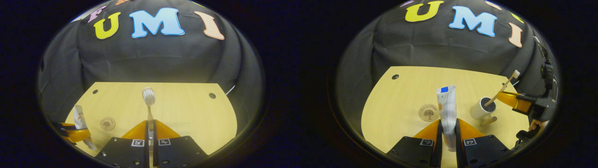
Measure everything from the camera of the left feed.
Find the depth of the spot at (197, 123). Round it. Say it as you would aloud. twenty-five centimetres
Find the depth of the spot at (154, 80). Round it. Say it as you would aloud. fifty-seven centimetres
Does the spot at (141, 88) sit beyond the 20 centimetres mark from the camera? yes
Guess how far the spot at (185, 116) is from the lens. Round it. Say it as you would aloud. twenty-nine centimetres
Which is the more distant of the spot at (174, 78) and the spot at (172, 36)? the spot at (174, 78)
